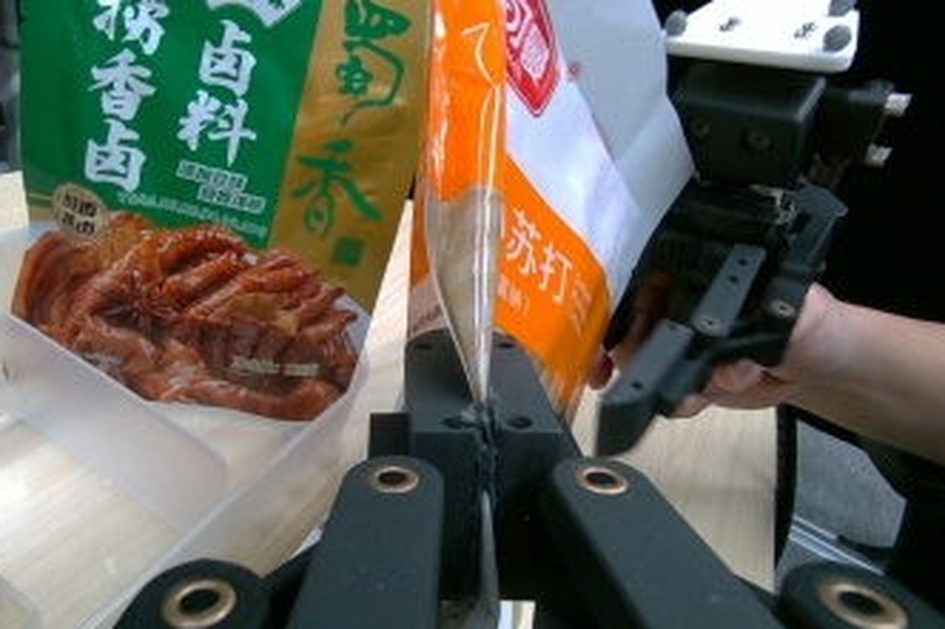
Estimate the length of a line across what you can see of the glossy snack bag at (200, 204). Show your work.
Physical size ~ 15.6 cm
Opposite edges: (31, 198), (400, 212)
Size in the image = sqrt((400 - 31)**2 + (212 - 198)**2) = 369 px
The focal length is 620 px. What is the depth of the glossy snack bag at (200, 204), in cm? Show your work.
Distance = focal length * physical size / size in the image = 620 * 15.6 / 369 = 26.2 cm
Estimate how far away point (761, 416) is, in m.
0.464
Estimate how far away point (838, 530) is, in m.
1.299
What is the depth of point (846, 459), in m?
1.518
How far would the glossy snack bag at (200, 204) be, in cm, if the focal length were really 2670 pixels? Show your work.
Distance = focal length * physical size / size in the image = 2670 * 15.6 / 369 = 112.9 cm
